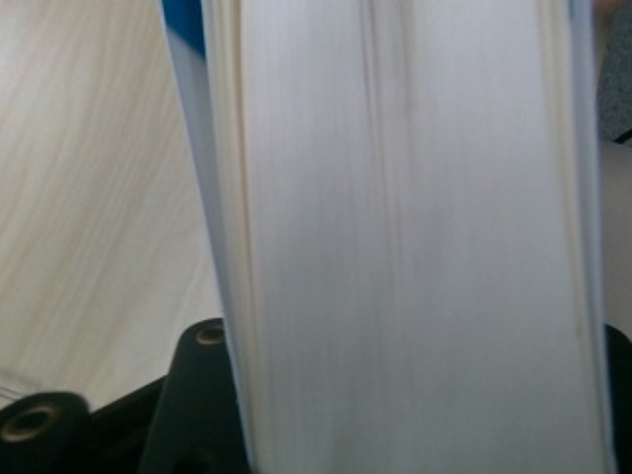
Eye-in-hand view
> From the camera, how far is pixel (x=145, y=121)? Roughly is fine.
31 cm.
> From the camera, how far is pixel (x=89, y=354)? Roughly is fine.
28 cm.
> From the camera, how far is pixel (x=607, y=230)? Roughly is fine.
34 cm.
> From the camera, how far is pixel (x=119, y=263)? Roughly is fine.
29 cm.
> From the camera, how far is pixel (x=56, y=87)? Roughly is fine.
32 cm.
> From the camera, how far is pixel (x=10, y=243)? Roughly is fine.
30 cm.
